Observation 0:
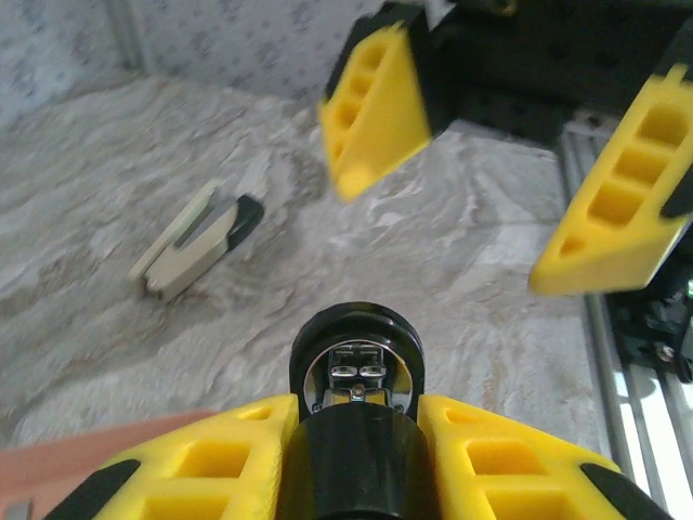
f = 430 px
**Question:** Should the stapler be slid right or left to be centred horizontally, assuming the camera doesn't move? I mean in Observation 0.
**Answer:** right

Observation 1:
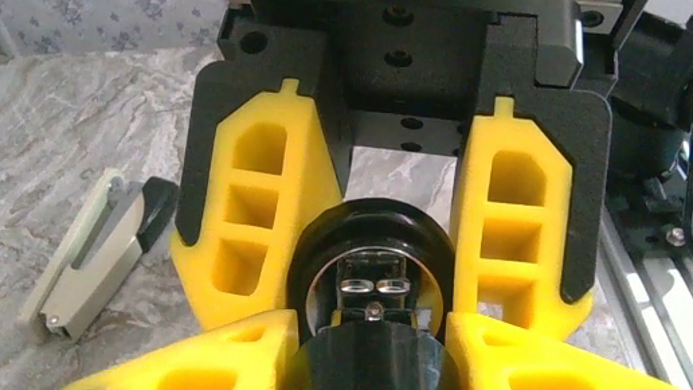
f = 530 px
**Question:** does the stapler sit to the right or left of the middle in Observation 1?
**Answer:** left

